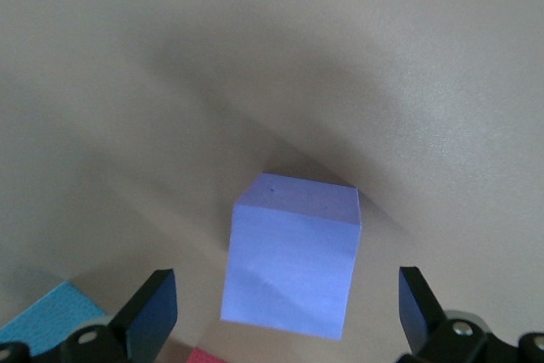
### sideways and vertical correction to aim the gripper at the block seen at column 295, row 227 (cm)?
0.3 right, 1.8 up

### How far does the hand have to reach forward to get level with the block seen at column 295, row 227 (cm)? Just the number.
0.9

